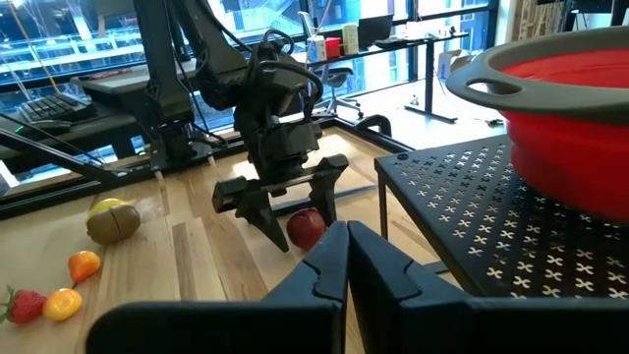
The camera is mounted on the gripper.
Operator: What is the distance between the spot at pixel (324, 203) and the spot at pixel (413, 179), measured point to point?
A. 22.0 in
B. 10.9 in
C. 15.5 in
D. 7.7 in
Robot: D. 7.7 in
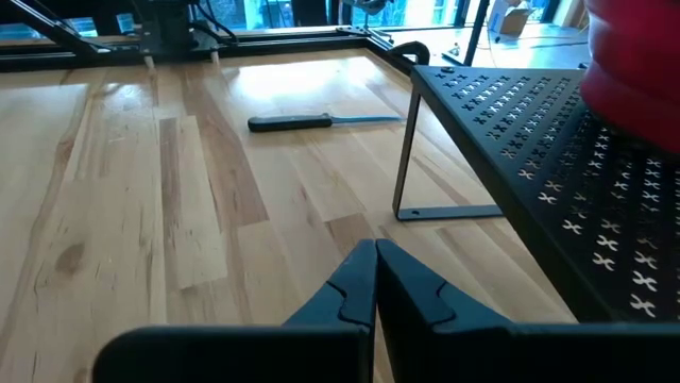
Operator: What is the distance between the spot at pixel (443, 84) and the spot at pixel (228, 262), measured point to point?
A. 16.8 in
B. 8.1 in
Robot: B. 8.1 in
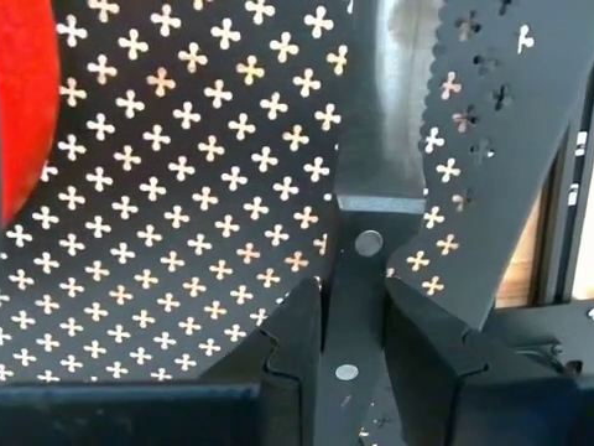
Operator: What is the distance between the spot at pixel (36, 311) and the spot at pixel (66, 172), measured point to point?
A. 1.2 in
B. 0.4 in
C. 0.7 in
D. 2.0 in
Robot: D. 2.0 in
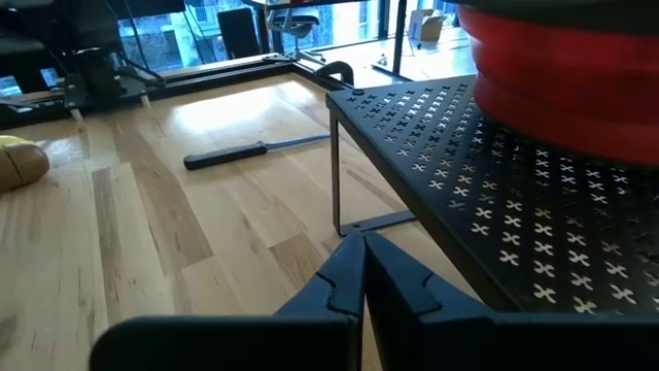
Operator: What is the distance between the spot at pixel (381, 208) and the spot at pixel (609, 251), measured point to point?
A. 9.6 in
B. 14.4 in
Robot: A. 9.6 in
